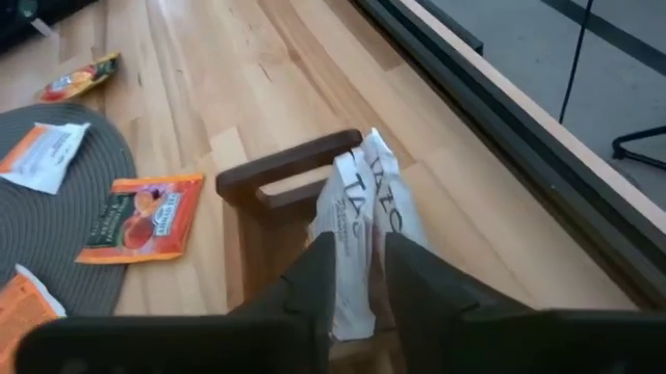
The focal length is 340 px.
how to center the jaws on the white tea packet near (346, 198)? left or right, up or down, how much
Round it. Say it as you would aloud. Left by zero centimetres and up by one centimetre
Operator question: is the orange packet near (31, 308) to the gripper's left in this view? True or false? True
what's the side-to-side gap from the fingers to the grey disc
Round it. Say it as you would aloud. Left by twenty-three centimetres
